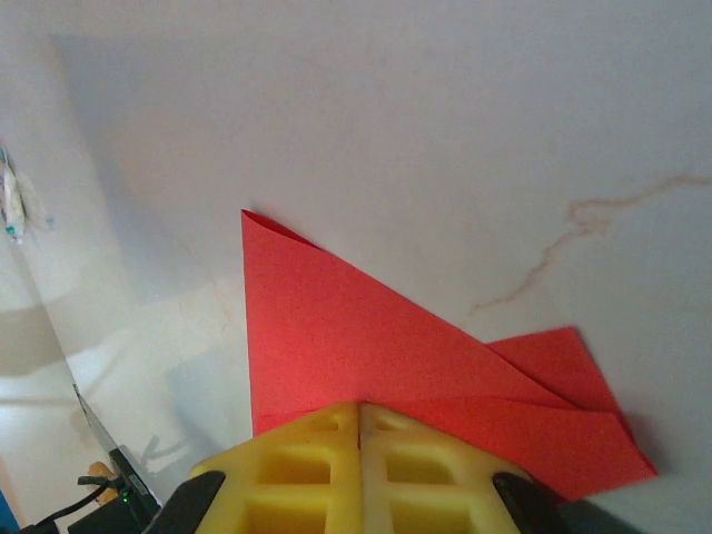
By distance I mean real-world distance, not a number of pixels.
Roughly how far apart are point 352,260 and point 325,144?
2.1 cm

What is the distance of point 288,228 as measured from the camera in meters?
0.092

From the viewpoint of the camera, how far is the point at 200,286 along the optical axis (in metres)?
0.140

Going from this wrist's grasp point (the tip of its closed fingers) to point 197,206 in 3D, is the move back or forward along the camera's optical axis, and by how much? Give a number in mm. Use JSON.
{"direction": "forward", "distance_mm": 28}

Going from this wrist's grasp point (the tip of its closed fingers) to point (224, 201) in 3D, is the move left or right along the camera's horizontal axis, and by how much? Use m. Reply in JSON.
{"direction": "left", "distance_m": 0.034}

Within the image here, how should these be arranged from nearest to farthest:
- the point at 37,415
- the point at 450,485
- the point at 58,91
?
the point at 450,485 < the point at 58,91 < the point at 37,415

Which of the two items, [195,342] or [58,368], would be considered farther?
[58,368]

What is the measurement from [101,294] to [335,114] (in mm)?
251

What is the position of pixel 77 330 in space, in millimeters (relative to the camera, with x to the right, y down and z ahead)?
(-267, 62, 418)

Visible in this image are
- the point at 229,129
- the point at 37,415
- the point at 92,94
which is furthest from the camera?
the point at 37,415

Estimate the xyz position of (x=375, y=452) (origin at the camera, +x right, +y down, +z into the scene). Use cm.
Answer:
(0.3, 3.0, 7.0)

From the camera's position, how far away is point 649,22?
0.127ft

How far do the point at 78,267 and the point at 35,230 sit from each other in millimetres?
159

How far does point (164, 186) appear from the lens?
0.443ft

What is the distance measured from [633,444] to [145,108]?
13.8 centimetres

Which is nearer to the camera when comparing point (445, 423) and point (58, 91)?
point (445, 423)

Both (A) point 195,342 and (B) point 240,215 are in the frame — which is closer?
(B) point 240,215

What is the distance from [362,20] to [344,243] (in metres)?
0.036

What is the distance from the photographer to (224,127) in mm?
98

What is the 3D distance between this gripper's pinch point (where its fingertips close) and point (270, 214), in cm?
4.9

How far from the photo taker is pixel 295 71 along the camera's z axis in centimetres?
7.5

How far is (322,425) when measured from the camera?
0.080 m

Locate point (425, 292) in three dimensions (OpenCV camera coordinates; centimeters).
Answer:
(1.1, 0.4, 6.9)

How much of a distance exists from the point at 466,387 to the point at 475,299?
0.61 inches

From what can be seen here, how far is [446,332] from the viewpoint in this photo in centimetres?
6.9

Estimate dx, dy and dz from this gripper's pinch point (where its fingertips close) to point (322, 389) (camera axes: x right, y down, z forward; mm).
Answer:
(-9, -6, 6)

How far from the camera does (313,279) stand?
8.9 cm
